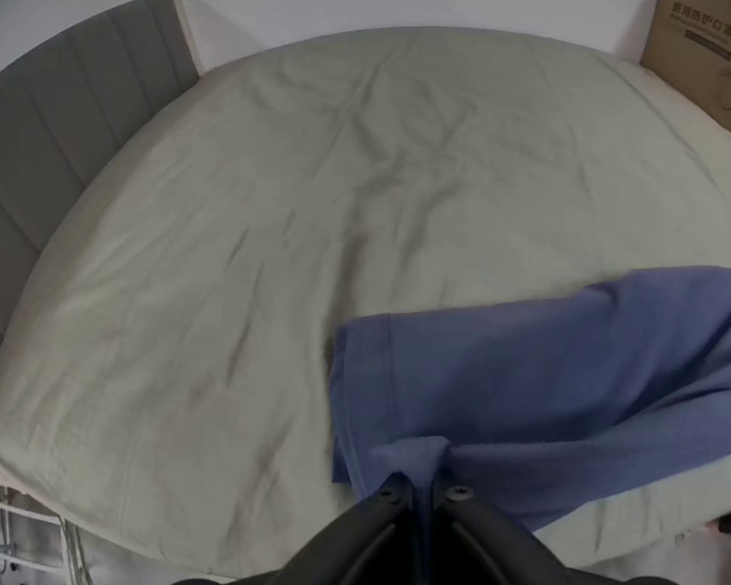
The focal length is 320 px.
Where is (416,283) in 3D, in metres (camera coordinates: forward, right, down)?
(0.190, 0.030, -0.006)

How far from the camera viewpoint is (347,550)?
0.189 ft

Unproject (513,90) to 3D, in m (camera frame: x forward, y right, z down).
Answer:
(0.369, 0.190, -0.295)

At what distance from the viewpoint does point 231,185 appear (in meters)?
0.30

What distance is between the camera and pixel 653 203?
0.691 ft

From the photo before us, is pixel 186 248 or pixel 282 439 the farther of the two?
pixel 186 248

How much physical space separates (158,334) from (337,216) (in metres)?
0.16

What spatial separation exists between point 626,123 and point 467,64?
0.914 feet

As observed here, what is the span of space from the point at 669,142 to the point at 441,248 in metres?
0.43

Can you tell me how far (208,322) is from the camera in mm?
202

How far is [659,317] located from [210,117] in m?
0.63

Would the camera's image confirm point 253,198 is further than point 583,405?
Yes

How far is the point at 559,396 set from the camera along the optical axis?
14.6cm

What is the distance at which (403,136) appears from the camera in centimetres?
29.9

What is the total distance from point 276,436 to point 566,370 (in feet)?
0.53

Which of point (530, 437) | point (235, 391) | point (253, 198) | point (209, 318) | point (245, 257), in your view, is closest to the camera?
point (530, 437)

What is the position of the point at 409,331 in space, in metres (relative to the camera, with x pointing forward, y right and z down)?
(0.169, 0.023, 0.021)

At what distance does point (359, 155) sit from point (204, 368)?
22.0 cm

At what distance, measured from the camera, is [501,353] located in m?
0.16

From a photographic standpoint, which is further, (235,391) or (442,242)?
(442,242)

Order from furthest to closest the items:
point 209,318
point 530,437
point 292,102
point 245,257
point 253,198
1. point 292,102
2. point 253,198
3. point 245,257
4. point 209,318
5. point 530,437

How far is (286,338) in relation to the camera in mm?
184

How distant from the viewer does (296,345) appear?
0.18 metres
